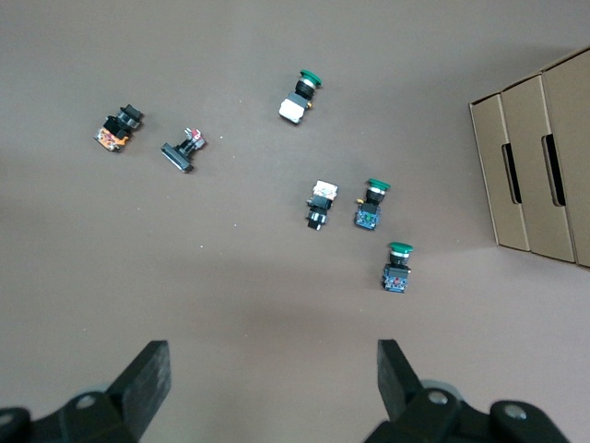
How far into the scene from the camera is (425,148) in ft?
1.921

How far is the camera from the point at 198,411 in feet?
2.059

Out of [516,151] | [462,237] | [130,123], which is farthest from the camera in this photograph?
[462,237]

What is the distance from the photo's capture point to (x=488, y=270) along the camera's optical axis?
0.605 m

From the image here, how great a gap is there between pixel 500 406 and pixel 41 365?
0.750 meters

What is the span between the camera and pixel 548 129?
0.422m

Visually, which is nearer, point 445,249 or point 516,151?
point 516,151

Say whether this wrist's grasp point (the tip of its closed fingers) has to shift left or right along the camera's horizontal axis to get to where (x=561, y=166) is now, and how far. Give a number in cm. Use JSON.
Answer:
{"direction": "right", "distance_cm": 32.3}

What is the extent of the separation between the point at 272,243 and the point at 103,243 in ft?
0.938

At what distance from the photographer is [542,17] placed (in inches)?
22.31

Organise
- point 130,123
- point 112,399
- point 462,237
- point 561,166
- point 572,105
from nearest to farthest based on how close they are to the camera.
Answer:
point 112,399 → point 572,105 → point 561,166 → point 130,123 → point 462,237

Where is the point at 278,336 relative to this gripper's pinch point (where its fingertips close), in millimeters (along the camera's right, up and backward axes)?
(-21, -136, -451)

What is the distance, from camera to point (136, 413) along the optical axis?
0.394 feet

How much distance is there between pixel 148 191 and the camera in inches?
23.29

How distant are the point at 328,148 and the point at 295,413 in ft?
1.528

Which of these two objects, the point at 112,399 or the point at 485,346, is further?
the point at 485,346

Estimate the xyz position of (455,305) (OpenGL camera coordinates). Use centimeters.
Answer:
(27.3, -14.3, -61.0)

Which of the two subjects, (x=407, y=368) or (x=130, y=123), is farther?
(x=130, y=123)

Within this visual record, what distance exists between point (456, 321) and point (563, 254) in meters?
0.220

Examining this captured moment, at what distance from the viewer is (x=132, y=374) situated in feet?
0.400

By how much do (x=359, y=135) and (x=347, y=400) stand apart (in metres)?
0.458

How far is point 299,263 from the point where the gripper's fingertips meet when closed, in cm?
44.0

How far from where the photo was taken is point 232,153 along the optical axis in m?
0.586

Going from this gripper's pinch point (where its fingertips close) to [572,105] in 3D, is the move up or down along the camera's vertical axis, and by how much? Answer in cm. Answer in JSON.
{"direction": "up", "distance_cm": 18.6}

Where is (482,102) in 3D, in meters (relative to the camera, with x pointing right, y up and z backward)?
(0.284, 0.184, -0.543)

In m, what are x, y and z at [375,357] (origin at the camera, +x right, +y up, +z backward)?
(0.136, -0.234, -0.618)

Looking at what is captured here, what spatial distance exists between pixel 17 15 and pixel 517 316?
0.964 m
